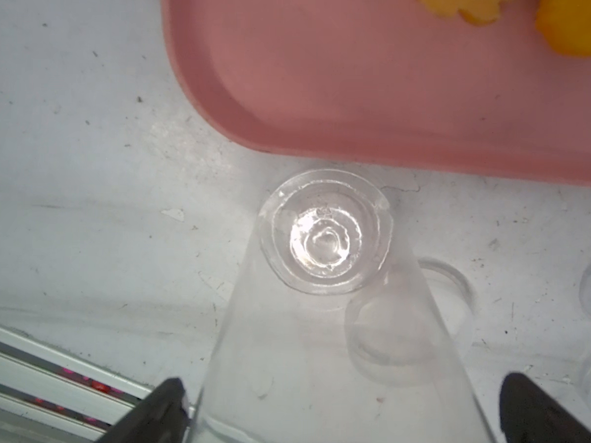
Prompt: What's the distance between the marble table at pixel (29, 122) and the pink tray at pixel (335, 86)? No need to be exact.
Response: It comes to 12 centimetres.

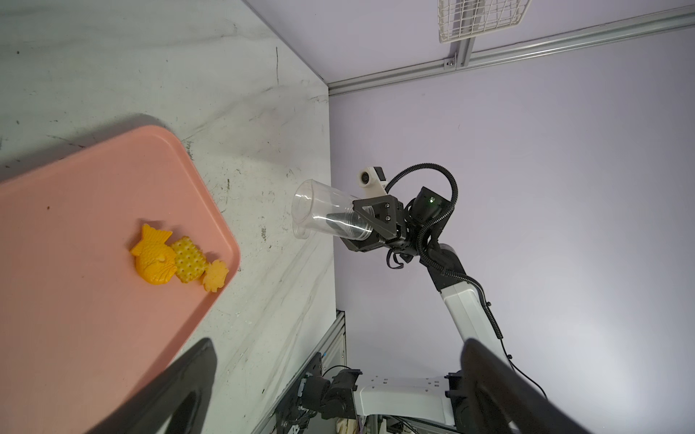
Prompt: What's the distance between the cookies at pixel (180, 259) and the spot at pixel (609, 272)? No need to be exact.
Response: It comes to 93 centimetres.

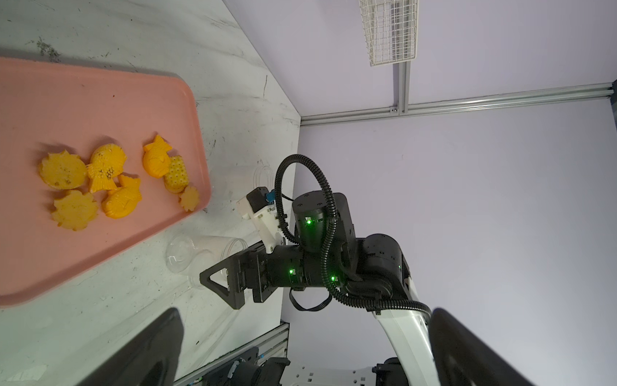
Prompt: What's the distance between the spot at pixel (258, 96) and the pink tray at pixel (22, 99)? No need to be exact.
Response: It comes to 48 centimetres.

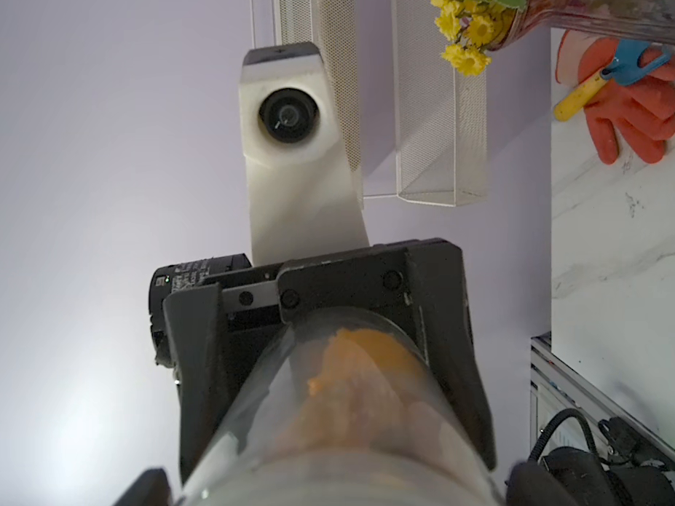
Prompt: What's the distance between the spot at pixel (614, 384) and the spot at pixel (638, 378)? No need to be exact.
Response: It comes to 5 centimetres.

